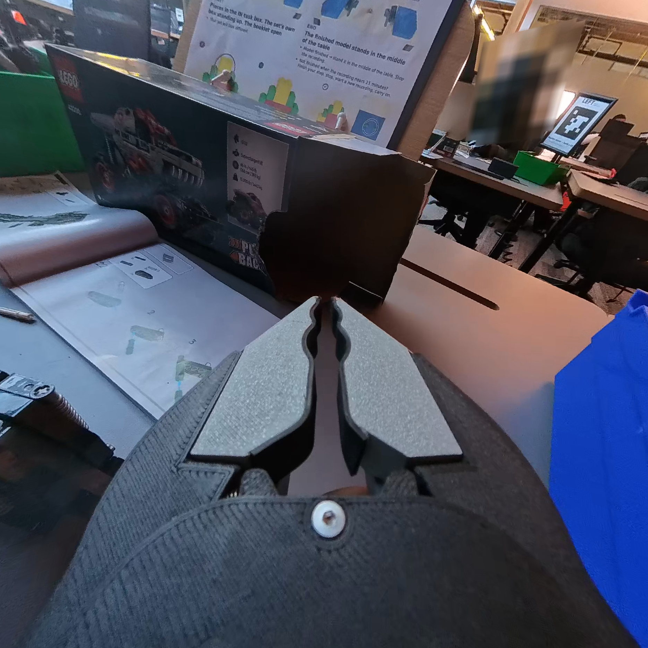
Q: Determine whether the point at column 587, row 174 is located at a distance greater than 40 inches from the camera.
A: Yes.
Q: Determine whether the point at column 7, row 265 is located at a distance greater than 18 inches from the camera.
A: No.
Q: Determine whether the point at column 171, row 198 is located at a distance greater than 4.7 inches from the camera.
A: Yes.
Q: Determine whether the point at column 93, row 23 is located at a distance greater than 20 inches from the camera.
A: Yes.
Q: Determine whether the point at column 21, row 234 is located at a distance greater than 4.6 inches from the camera.
A: Yes.
Q: Determine whether the point at column 618, row 107 is located at a distance greater than 300 inches from the camera.
A: No.
Q: Camera-to-point at column 508, row 605 range in inches?
A: 1.6 inches.
